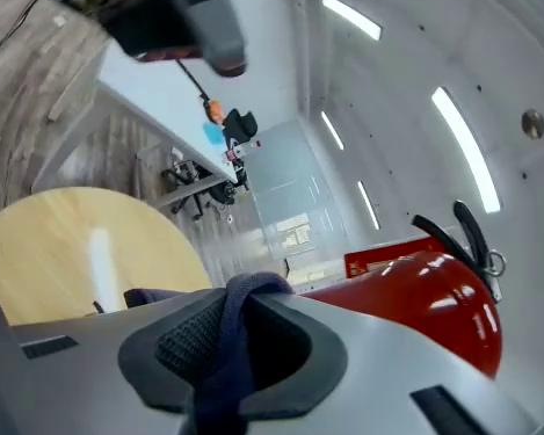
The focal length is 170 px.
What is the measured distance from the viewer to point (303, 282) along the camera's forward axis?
5241 mm

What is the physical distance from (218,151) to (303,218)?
4.533 m

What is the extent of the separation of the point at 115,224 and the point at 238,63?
337 millimetres

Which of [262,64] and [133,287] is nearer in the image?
[133,287]

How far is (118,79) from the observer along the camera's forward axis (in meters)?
0.249

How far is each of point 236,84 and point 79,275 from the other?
5.043m

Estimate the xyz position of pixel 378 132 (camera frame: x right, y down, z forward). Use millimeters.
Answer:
(2684, -1984, 3825)

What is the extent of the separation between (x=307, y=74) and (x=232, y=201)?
434.3 centimetres

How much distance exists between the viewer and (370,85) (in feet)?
10.295

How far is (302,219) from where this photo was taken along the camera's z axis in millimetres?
5242

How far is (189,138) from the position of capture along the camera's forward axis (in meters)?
0.578

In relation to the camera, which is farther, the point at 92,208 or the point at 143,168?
the point at 143,168

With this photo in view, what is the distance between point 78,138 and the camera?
299 millimetres

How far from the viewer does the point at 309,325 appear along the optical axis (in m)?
0.069

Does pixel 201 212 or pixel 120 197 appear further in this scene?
pixel 201 212

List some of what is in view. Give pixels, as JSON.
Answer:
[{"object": "dark blue cloth", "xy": [220, 367]}]

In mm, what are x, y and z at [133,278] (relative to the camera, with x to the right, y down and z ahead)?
(-251, 122, 257)

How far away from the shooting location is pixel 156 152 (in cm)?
143.4
